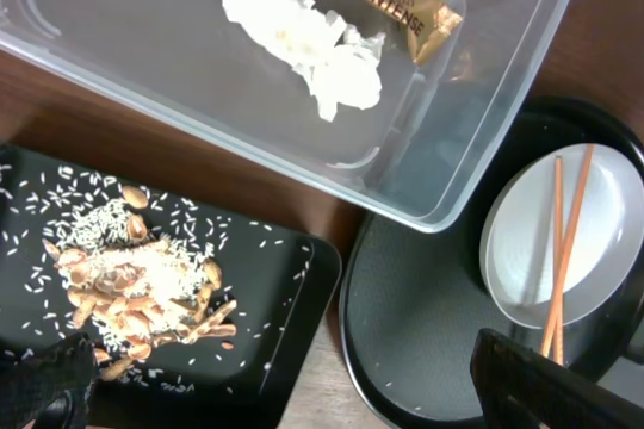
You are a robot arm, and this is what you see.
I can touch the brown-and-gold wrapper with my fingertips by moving 105 millimeters to the right, 77 millimeters up and 244 millimeters forward.
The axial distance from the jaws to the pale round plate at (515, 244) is 258 millimeters.
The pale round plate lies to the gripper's right.
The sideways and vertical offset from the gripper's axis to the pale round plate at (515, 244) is 226 millimeters to the right and 121 millimeters down.
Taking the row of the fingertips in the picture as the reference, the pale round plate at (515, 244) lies above it.
